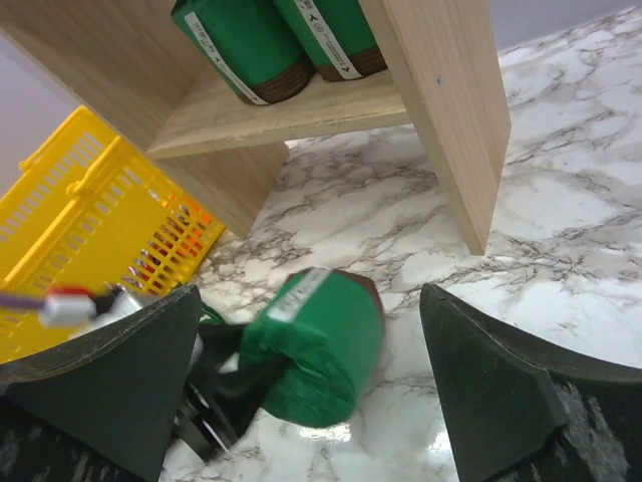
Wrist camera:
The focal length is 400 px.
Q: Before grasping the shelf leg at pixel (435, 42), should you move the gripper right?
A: Yep
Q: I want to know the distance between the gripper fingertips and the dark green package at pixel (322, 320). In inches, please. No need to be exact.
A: Estimated at 7 inches.
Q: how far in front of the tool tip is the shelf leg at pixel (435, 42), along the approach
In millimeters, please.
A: 221 millimeters ahead.
